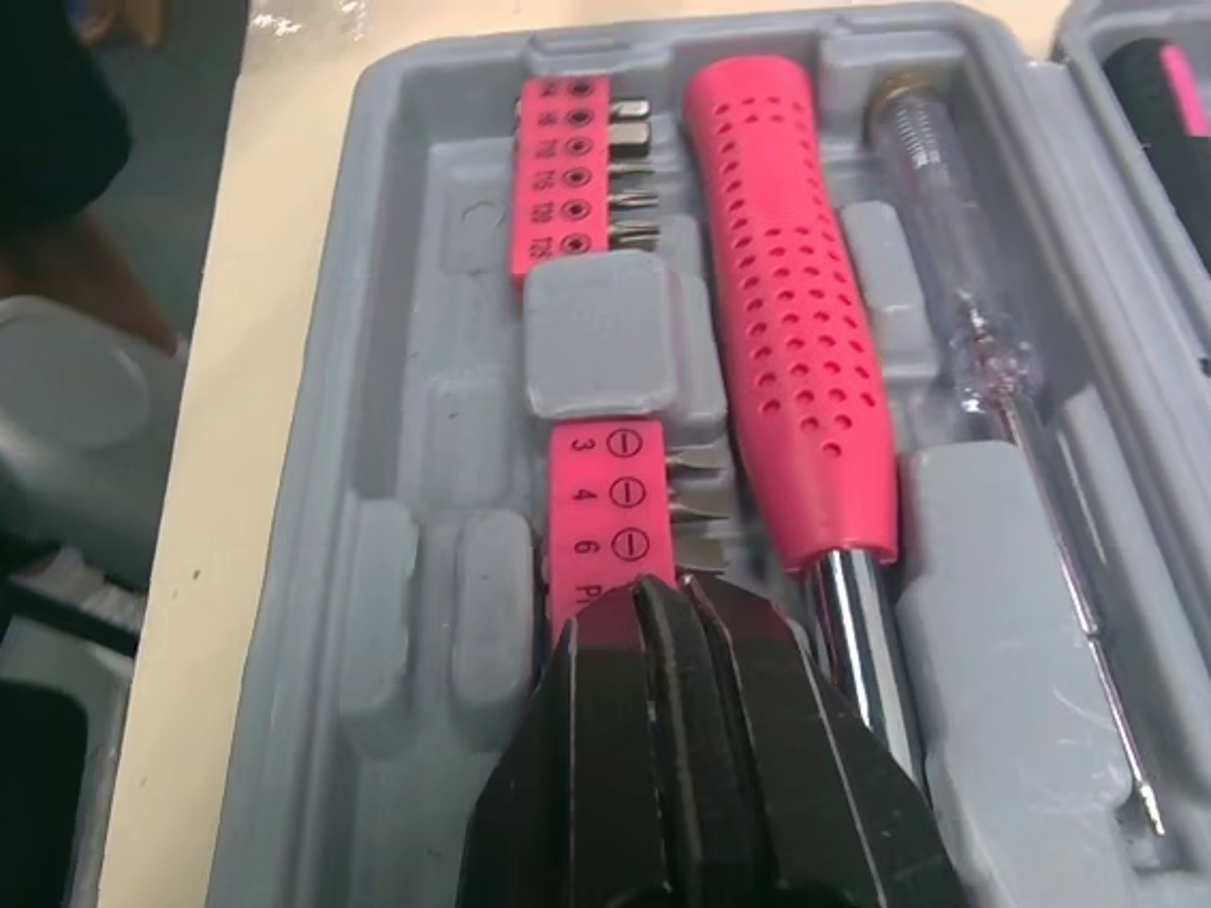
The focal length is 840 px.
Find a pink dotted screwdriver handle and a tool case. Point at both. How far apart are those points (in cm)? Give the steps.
Pink dotted screwdriver handle: pixel (810, 406), depth: about 11.6 cm
Tool case: pixel (396, 652), depth: about 10.8 cm
Offset in the image plane: about 6.4 cm
Depth offset = 11.6 - 10.8 = 0.8 cm
Distance = sqrt(offset in the image plane^2 + depth offset^2) = sqrt(6.4^2 + 0.8^2) = 6.4 cm
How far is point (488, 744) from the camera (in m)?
0.106
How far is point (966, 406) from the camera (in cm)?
12.9
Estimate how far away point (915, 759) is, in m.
0.098
